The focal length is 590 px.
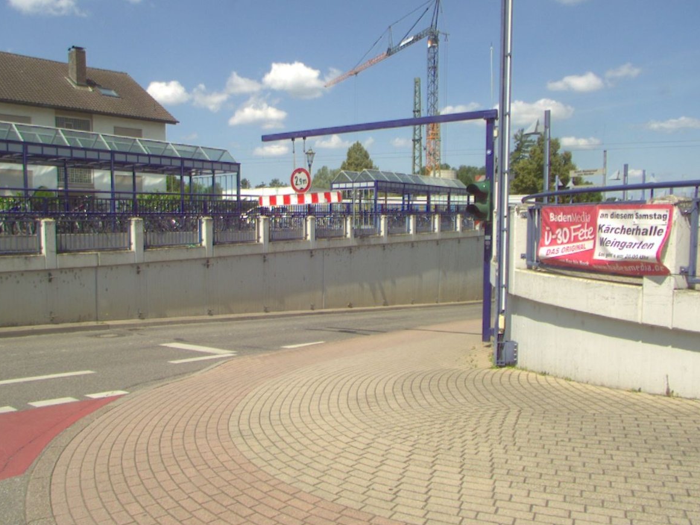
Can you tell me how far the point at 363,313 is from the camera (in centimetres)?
2376

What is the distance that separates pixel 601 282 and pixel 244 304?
1406 cm

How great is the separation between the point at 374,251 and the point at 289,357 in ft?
52.2

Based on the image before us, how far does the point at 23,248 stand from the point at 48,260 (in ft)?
2.04

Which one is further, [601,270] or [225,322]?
[225,322]

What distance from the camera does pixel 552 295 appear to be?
23.8 ft

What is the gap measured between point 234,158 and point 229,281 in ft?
19.2

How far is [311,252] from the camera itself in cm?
2210

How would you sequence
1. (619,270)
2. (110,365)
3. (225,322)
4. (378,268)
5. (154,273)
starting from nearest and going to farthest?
(619,270) < (110,365) < (154,273) < (225,322) < (378,268)

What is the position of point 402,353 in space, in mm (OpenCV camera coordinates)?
(942, 1620, 11136)

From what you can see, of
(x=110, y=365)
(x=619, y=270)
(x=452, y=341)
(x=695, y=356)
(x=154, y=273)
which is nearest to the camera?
(x=695, y=356)

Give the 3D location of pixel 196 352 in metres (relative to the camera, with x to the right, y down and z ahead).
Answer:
(-2.98, 1.67, 11.22)

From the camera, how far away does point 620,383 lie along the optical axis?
6.42 meters

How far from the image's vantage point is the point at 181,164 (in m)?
20.0

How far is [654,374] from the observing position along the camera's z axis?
6080 mm

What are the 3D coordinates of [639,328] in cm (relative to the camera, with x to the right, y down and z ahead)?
(284, 63, 622)

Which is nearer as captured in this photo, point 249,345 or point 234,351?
point 234,351

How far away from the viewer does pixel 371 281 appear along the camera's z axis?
25.6 m

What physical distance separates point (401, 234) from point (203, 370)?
65.2 ft

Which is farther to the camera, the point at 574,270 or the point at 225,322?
the point at 225,322

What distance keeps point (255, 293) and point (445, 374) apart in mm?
12633

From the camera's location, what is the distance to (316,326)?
1769cm

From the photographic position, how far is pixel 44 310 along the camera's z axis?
44.8ft
